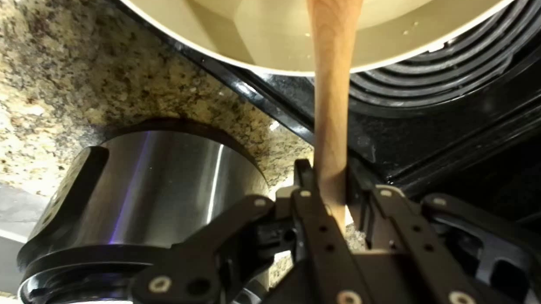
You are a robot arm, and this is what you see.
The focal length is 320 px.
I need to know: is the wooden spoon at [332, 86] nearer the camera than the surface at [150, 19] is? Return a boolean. True
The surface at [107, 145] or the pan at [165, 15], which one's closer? The pan at [165, 15] sits closer.
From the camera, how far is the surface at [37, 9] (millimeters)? Roughly 295 mm.
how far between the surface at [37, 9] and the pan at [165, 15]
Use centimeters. Roughly 19.4 cm.
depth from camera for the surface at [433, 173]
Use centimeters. Roughly 35.7 cm.
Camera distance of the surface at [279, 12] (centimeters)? Maybe 22.1 cm.
